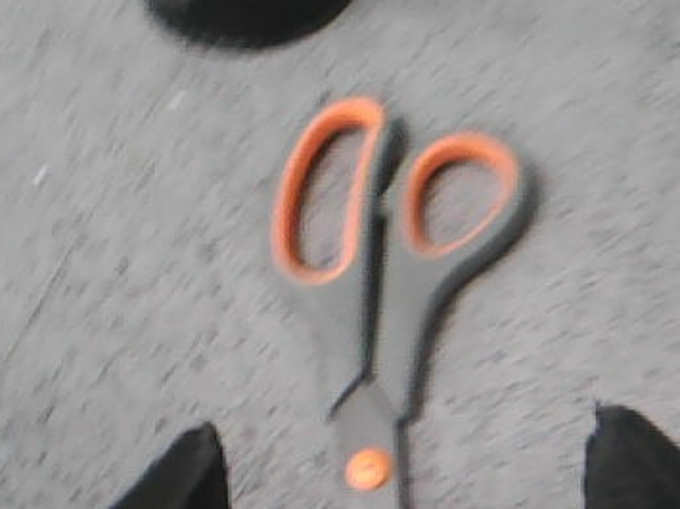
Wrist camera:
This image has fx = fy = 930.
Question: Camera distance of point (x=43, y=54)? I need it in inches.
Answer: 13.6in

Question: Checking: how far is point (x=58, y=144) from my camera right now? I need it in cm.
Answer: 32.1cm

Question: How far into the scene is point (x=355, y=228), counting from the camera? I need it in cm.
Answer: 27.0cm

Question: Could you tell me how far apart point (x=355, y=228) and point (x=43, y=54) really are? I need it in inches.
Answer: 5.8in

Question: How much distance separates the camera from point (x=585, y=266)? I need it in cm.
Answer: 26.4cm

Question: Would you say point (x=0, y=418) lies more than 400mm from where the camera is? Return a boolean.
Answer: false

